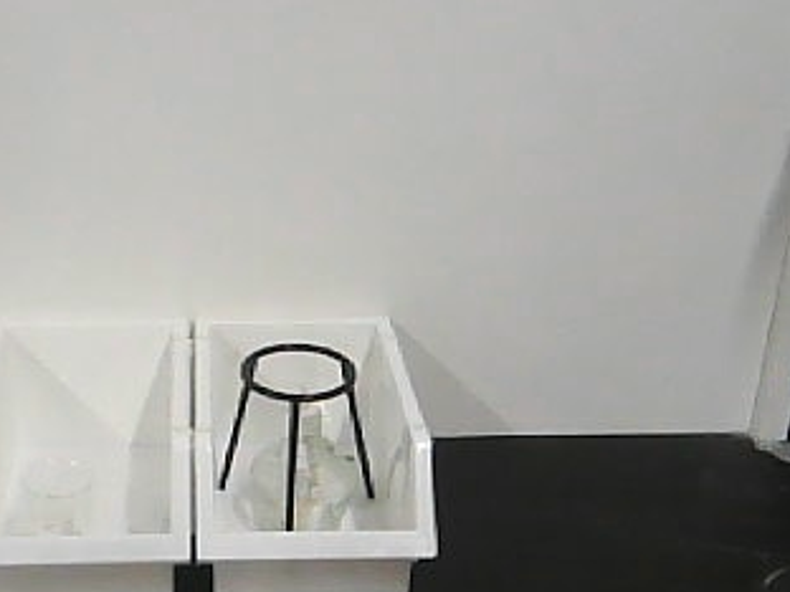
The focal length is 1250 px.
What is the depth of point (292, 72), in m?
0.90
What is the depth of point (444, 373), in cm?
100.5
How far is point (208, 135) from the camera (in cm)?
92.1
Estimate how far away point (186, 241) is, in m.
0.96
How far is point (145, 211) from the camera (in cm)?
94.1
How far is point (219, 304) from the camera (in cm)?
98.0
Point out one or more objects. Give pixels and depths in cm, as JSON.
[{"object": "glass conical flask", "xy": [325, 492], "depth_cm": 91.0}, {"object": "black wire tripod stand", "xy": [345, 388], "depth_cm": 98.8}, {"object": "small glass beaker", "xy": [59, 489], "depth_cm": 94.2}]
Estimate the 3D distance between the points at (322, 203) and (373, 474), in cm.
21.3
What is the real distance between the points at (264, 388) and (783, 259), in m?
0.42
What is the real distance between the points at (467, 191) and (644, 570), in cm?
30.4
